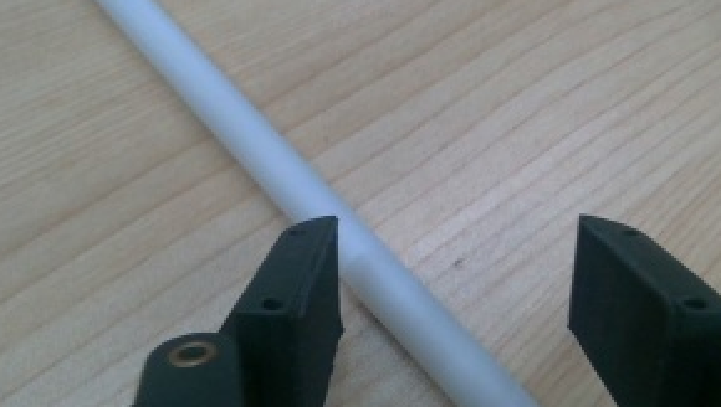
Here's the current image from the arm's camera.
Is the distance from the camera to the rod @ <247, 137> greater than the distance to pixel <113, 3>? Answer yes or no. no
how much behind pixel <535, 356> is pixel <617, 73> 34 mm
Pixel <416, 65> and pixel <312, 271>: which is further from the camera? pixel <416, 65>
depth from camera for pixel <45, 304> 128 mm
